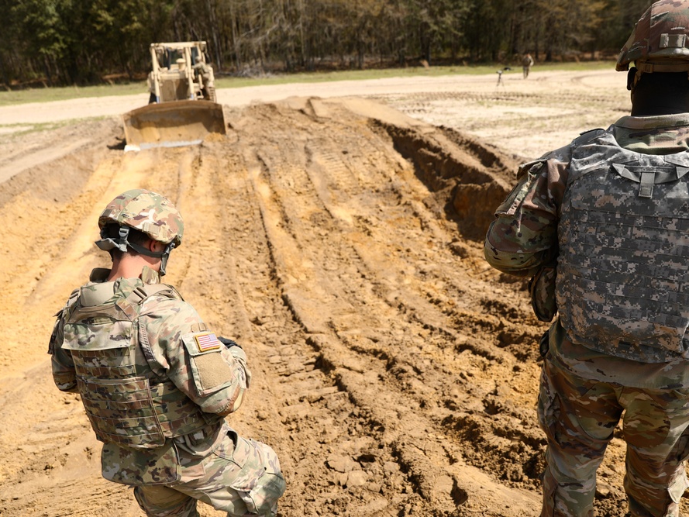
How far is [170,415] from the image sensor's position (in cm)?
206

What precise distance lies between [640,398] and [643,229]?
684 millimetres

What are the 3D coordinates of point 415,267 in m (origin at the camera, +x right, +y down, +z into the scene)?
(0.89, 0.11, 6.35)

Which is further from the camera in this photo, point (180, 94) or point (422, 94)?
point (422, 94)

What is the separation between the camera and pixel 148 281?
2.06 m

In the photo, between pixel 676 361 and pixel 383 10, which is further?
pixel 383 10

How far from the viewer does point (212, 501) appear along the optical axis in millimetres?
2271

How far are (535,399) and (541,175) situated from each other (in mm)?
2416

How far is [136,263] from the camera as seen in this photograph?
2.07 meters

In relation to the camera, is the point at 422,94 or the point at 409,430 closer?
the point at 409,430

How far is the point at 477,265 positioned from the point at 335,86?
17961 mm

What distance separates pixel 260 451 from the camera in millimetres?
2504

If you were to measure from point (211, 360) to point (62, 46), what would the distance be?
3446 centimetres

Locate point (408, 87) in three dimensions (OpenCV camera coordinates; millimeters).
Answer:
(2530, -6773, 20308)

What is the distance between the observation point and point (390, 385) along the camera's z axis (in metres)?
4.24

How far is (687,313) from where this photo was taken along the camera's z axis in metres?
1.85

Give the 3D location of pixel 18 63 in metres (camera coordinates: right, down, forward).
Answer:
(-22.59, -13.51, 36.11)

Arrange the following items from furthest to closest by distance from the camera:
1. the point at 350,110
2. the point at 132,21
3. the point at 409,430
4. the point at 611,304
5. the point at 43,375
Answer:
the point at 132,21 > the point at 350,110 > the point at 43,375 > the point at 409,430 > the point at 611,304

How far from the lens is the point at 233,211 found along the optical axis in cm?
812

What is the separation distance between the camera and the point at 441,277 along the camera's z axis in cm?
604

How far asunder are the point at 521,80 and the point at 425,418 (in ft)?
69.4

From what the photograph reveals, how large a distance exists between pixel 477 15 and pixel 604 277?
122 ft

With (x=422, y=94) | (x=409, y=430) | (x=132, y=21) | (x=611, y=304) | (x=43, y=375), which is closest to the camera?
(x=611, y=304)
